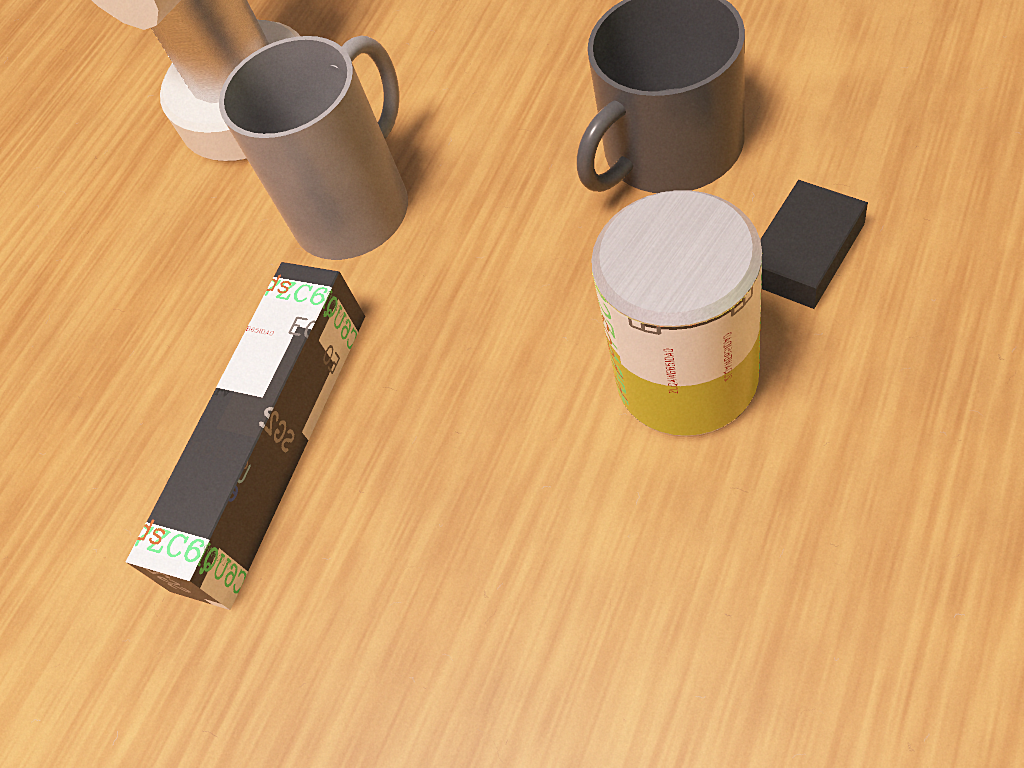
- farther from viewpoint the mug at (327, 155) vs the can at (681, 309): the mug
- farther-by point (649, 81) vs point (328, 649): 13.2 cm
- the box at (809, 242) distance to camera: 53.2 cm
